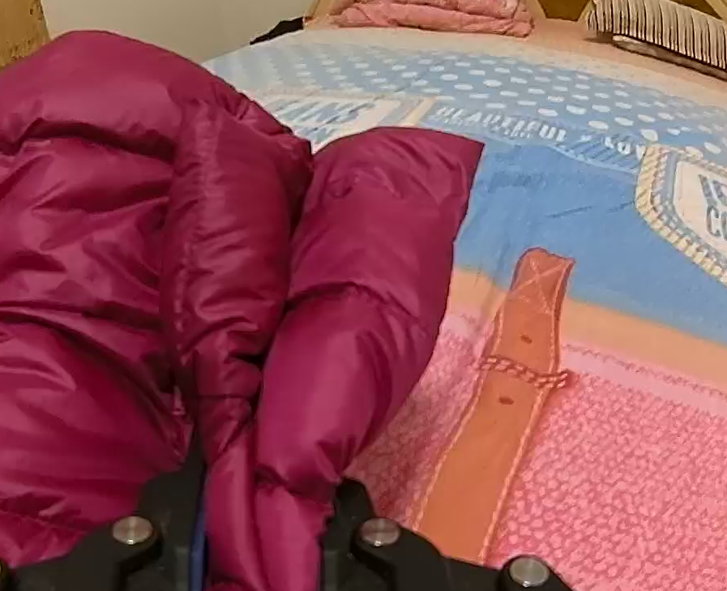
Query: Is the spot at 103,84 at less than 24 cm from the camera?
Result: Yes.
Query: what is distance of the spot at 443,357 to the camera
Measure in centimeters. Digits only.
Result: 25.4
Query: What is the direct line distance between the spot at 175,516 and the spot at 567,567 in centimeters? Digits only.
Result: 16.2
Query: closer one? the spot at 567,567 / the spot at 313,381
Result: spot at 313,381
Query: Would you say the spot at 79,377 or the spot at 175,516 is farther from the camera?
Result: spot at 79,377
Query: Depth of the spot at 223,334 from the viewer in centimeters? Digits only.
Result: 9.7
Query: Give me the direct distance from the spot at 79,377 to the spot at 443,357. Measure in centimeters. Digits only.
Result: 18.7
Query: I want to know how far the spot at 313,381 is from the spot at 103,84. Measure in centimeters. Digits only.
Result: 12.7
